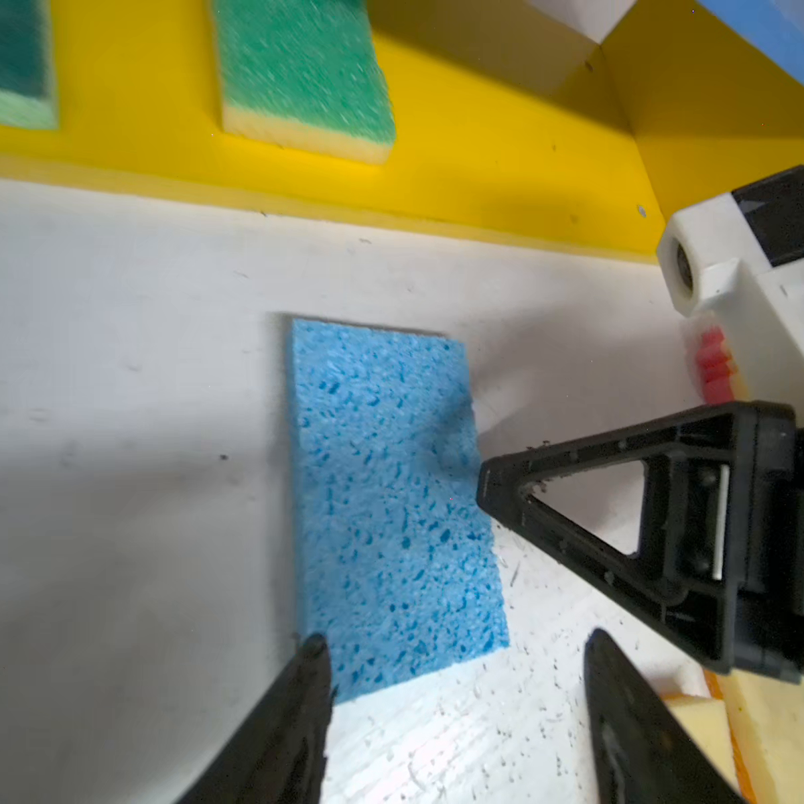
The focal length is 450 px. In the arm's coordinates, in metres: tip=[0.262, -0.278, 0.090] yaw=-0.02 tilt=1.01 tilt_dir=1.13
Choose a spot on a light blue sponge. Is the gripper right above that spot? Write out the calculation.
Light blue sponge: at (394, 486)
Going straight down, the gripper lands at: (346, 633)
Error right in the picture ~ 0.014 m
Error up in the picture ~ 0.046 m
Picture right, in the arm's axes = (cos(yaw), sin(yaw)) = (cos(-0.02), sin(-0.02)) = (1.000, -0.020)
Picture up, in the arm's axes = (-sin(yaw), cos(yaw)) = (0.020, 1.000)
Move = error right * picture right + error up * picture up = 0.014 * (1.000, -0.020) + 0.046 * (0.020, 1.000) = (0.015, 0.046) m
New position = tip + move = (0.262, -0.278) + (0.015, 0.046) = (0.277, -0.232) m
Length of the move = sqrt(0.015**2 + 0.046**2) = 0.048 m
Lined up (within 0.02 m)? 0.048 >= 0.02, so no
